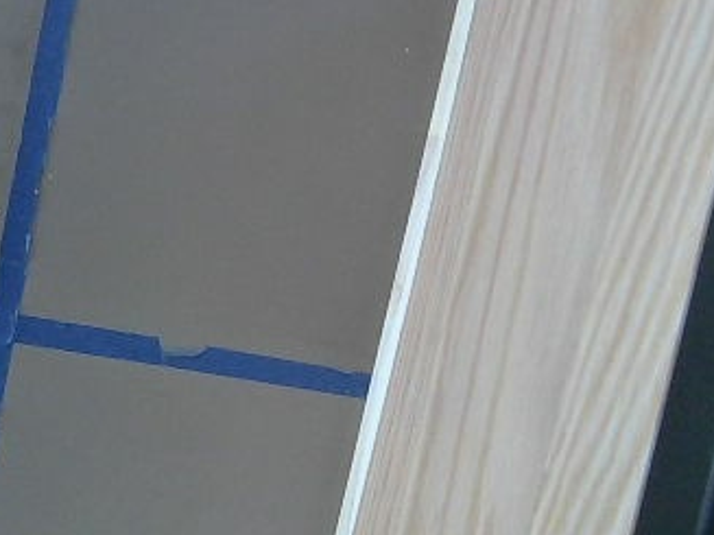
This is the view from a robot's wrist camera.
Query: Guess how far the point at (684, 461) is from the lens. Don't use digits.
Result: thirteen centimetres
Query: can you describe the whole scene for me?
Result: a flat grey-brown surface is marked with strips of blue tape, one of them with a small piece missing. to the right there's a pale edge strip and then a light wooden board with visible grain. a dark area shows at the far right.
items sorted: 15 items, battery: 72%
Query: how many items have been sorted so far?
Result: 15 items
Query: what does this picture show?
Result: a close view of a grey-brown surface with blue lines on it, next to a pale wood-grained board.
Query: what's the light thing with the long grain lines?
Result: a wooden board
